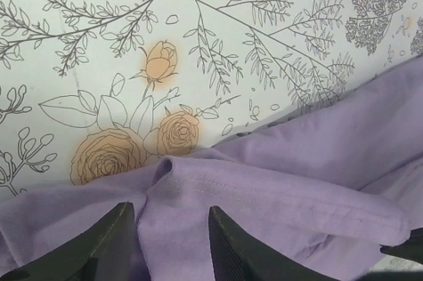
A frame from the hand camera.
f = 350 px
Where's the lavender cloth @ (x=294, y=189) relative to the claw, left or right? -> Relative to the end effector, the lavender cloth @ (x=294, y=189) falls on the right.
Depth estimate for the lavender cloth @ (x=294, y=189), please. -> Measured from the camera, the lavender cloth @ (x=294, y=189) is 20.1cm away.
